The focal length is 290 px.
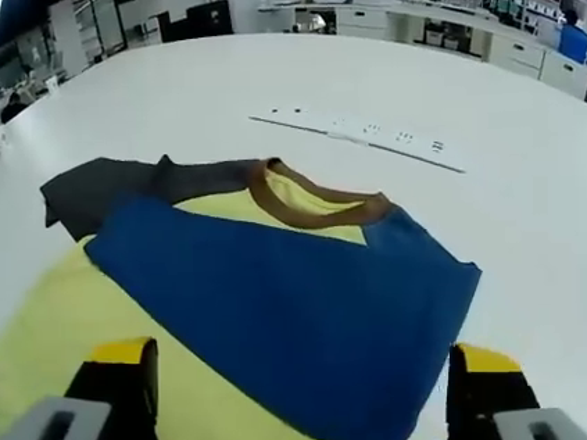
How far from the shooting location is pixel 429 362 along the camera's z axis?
0.149 metres

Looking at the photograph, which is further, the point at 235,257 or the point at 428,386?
the point at 235,257

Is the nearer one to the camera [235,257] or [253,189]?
[235,257]

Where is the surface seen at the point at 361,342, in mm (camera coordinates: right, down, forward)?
(42, 76, 167)

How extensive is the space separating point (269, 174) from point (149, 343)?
0.726 feet

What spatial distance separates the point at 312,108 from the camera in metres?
0.404

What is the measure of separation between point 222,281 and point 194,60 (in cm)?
76.9

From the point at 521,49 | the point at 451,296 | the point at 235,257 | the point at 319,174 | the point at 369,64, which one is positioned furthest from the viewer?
the point at 521,49

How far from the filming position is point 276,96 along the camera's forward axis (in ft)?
1.471

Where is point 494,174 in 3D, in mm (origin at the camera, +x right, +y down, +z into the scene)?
(230, -50, 275)

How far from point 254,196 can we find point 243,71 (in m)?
0.434

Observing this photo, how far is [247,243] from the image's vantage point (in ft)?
0.760

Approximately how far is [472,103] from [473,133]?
124 millimetres

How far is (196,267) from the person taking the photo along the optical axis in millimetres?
218

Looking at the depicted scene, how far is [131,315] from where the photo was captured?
0.191m

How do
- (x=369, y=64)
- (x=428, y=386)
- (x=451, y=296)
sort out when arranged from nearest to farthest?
1. (x=428, y=386)
2. (x=451, y=296)
3. (x=369, y=64)

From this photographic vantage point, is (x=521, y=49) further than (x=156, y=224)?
Yes

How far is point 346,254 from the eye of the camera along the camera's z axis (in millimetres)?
216

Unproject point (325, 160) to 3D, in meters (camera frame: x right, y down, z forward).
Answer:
(0.035, -0.065, 0.313)

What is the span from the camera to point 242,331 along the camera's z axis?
0.180m

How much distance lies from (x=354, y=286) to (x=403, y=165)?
6.43 inches

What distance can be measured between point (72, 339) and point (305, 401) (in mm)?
190

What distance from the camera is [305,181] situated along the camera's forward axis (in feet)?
0.920
